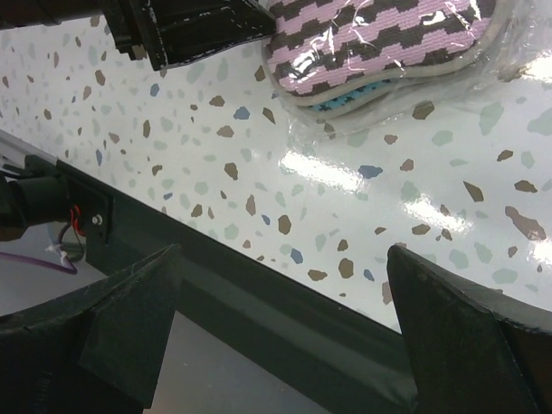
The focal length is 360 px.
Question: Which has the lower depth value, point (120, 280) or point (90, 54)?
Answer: point (120, 280)

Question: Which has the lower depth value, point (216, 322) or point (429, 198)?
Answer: point (429, 198)

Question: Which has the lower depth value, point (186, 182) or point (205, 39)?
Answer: point (205, 39)

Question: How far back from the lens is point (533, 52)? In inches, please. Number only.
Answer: 8.5

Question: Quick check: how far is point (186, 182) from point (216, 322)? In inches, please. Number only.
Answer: 6.3

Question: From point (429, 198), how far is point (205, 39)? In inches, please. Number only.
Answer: 7.6

